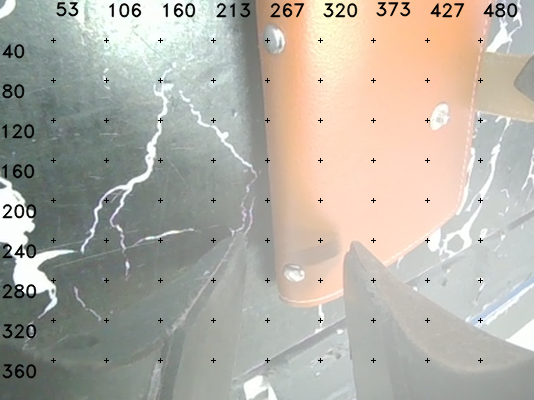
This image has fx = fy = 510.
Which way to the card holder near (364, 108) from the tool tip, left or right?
Right
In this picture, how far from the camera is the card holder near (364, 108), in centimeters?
13.1 cm
